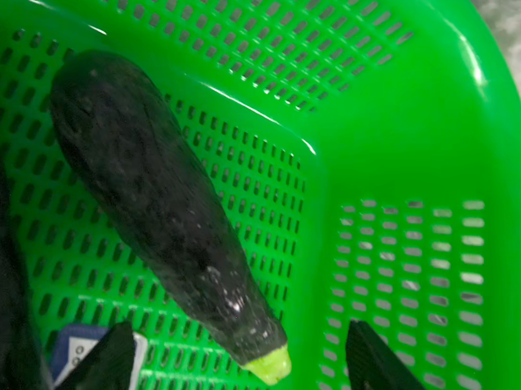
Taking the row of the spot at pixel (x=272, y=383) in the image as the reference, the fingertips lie above it.
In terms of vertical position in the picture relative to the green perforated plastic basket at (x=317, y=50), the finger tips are further down.
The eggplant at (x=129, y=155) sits 65 mm from the gripper's fingertips.
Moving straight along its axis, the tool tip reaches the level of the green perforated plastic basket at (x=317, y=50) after 86 mm.
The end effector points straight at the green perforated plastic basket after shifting 32 mm right and 63 mm up.
